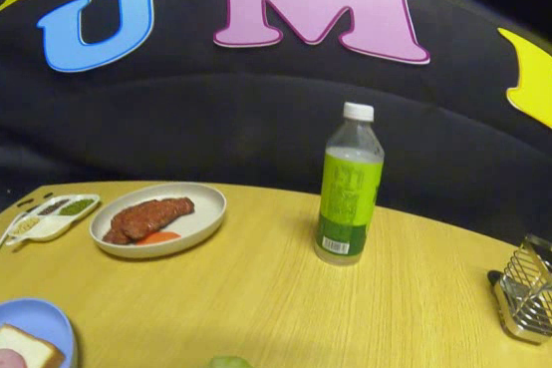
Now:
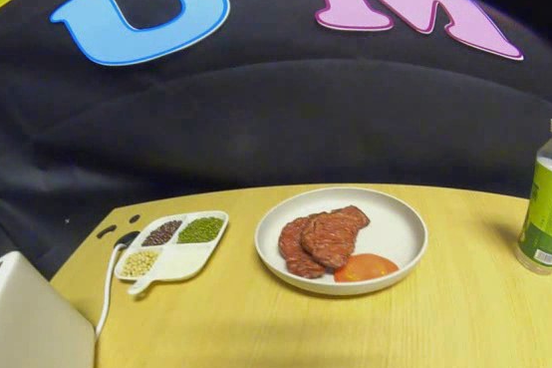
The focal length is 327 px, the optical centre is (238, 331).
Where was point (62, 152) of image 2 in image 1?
[15, 133]
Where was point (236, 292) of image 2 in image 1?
[70, 251]
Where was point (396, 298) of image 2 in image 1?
[169, 266]
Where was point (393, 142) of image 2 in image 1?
[258, 148]
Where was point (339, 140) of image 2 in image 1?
[212, 144]
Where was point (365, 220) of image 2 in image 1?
[188, 209]
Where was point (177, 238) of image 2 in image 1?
[59, 211]
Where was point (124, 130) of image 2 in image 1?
[59, 122]
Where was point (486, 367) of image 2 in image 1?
[208, 322]
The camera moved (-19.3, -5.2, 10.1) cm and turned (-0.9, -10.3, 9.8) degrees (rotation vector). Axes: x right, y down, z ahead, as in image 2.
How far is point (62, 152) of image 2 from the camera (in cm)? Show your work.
In image 1: (15, 133)
Lens distortion: too large to triangulate
Depth ≈ 57.4 cm
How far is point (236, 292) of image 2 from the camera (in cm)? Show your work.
In image 1: (70, 251)
Lens distortion: too large to triangulate
Depth ≈ 37.1 cm
